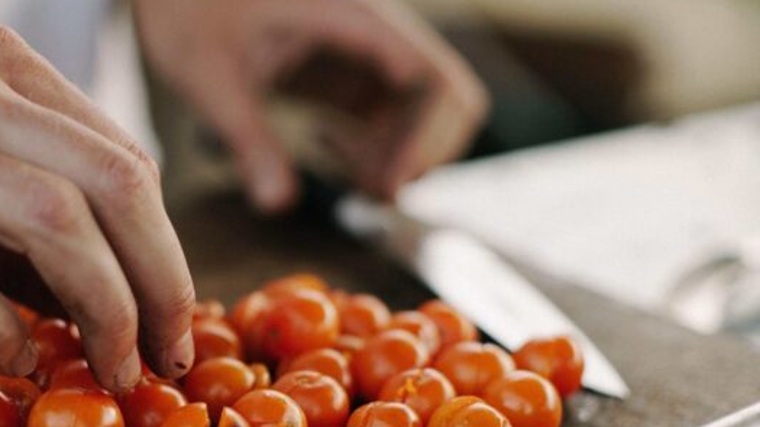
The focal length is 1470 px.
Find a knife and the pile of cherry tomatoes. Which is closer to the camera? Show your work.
Knife: pixel (474, 284), depth ≈ 50.8 cm
Pile of cherry tomatoes: pixel (235, 385), depth ≈ 41.3 cm
Compare the depths: 41.3 < 50.8
Closer to the camera: pile of cherry tomatoes
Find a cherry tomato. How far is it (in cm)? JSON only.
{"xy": [80, 417], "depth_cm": 37.5}
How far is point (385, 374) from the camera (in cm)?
42.6
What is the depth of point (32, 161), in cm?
35.8
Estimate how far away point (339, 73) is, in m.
0.667
